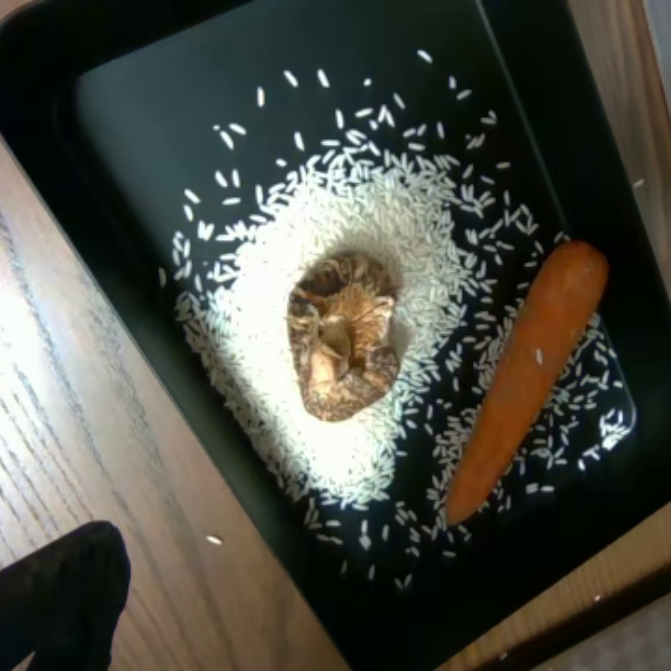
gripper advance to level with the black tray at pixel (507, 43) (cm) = 20
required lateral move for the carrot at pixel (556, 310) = right
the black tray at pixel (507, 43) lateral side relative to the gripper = right
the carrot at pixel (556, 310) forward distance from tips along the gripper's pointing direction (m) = 0.16
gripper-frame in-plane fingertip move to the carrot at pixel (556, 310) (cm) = right: 6, down: 3
